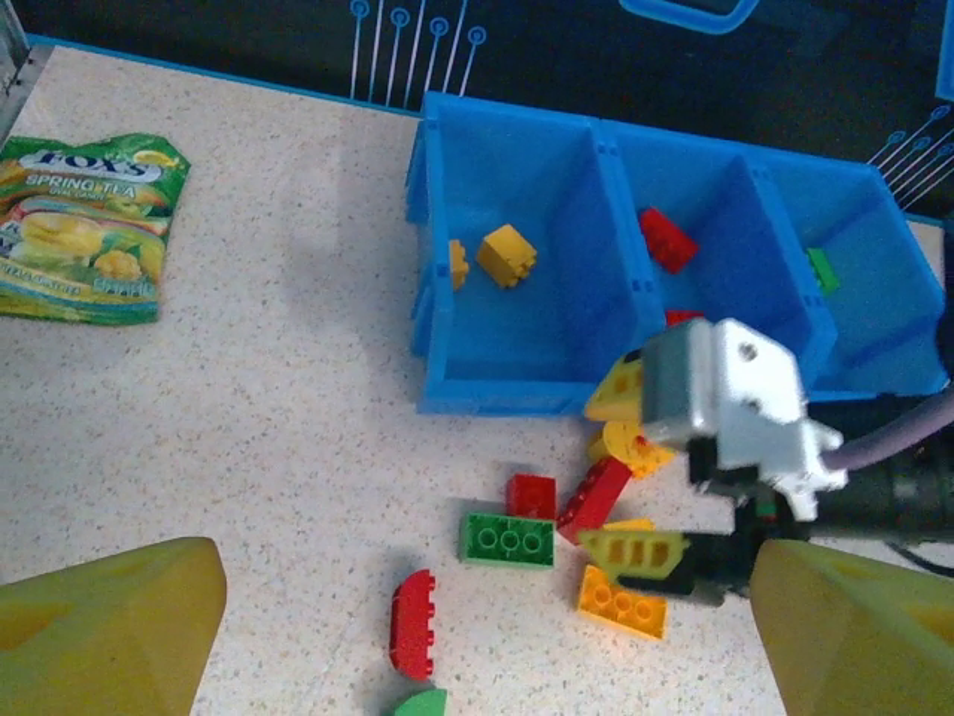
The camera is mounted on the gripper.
Estimate how far from the lens the yellow block at column 509, row 257 is.
(A) 0.500 meters (B) 1.542 meters (C) 0.285 meters (D) 0.878 meters
(A)
Could a parallel gripper set to 0.03 meters close around the yellow block at column 509, row 257?
(A) Yes (B) No
(B)
Camera-to-green packet at column 87, row 209 range?
(A) 0.423 meters (B) 0.902 meters
(A)
